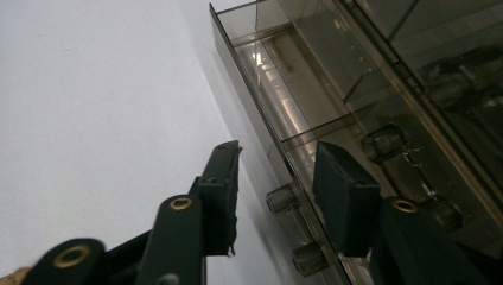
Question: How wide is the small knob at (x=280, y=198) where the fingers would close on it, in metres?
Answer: 0.011m

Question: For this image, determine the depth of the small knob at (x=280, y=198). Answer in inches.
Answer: 4.1in

